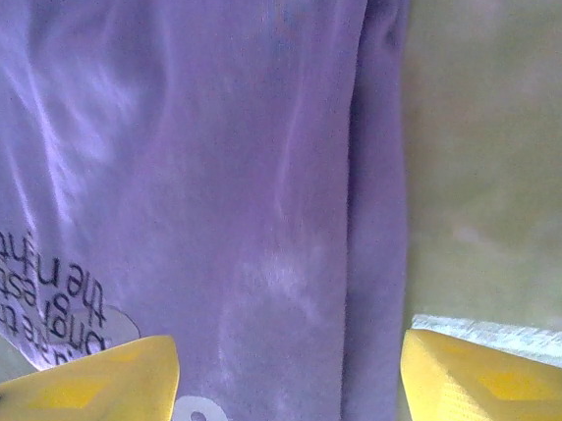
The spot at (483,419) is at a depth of 0.058 m.
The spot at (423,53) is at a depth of 0.105 m.
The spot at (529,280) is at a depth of 0.110 m.
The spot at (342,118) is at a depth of 0.106 m.
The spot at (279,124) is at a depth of 0.116 m.
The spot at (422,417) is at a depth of 0.083 m.
